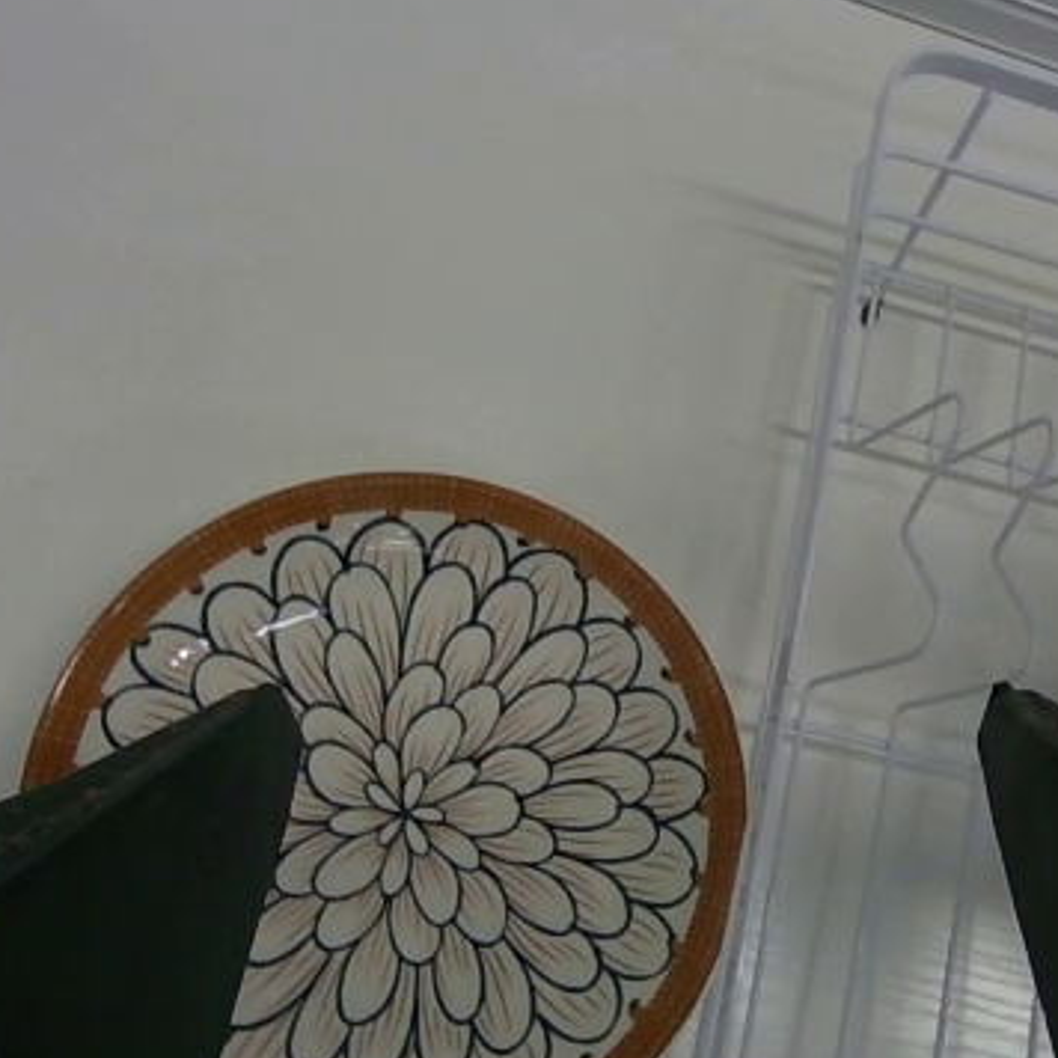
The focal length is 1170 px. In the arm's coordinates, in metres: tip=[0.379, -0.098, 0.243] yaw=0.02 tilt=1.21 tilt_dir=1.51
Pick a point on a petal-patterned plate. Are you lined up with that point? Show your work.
Petal-patterned plate: pixel (497, 910)
Where the gripper would land if lowered straight down: (502, 868)
Offset right in the image ≈ -0.001 m
Offset up in the image ≈ -0.012 m
Image right, in the arm's axes = (cos(yaw), sin(yaw)) = (cos(0.02), sin(0.02)) = (1.000, 0.020)
Image up, in the arm's axes = (-sin(yaw), cos(yaw)) = (-0.020, 1.000)
Move = offset right × image right + offset up × image up = -0.001 × (1.000, 0.020) + (-0.012) × (-0.020, 1.000) = (-0.001, -0.012) m
Goal = tip + move = (0.379, -0.098) + (-0.001, -0.012) = (0.378, -0.110) m
Length of the move = √((-0.001)² + (-0.012)²) = 0.012 m
Lined up (within 0.02 m)? 0.012 < 0.02, so yes
